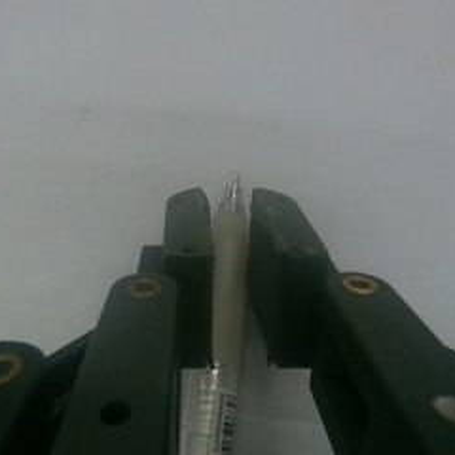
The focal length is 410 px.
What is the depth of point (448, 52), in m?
0.152
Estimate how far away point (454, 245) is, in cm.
11.4
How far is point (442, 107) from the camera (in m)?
0.139
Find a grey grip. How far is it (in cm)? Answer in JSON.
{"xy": [228, 275], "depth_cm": 9.5}
